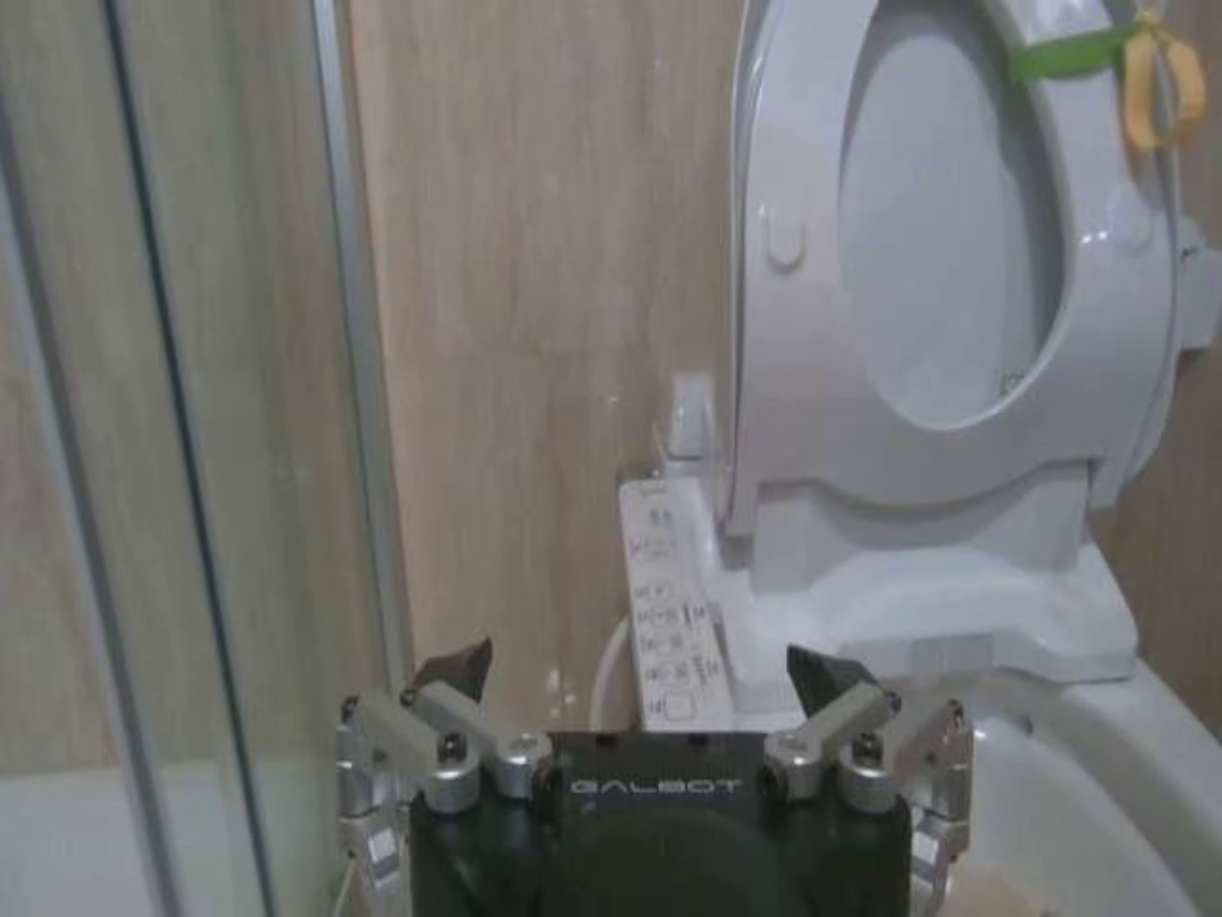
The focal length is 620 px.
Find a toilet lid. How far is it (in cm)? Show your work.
Location: (951, 285)
Opposite edges: (736, 266), (1171, 266)
Apparent size = 1171 - 736 = 435 px
Actual size ~ 37.7 cm
Distance from the camera = focal length * actual size / apparent size = 620 * 37.7 / 435 = 53.7 cm
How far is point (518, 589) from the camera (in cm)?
87.8
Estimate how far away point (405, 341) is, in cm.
82.3
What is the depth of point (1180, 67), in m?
0.497
